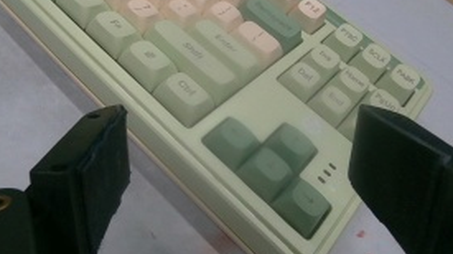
1. How wide do my fingers need to spread to hold the Ctrl key near (182, 96) (centimetres)?
2.2 centimeters.
2. Let me check the distance from the Ctrl key near (182, 96) to the keyboard near (186, 32). In centimetres, please.
4.5 centimeters.
3. Camera distance of the Ctrl key near (182, 96) (centimetres)?
15.2 centimeters.
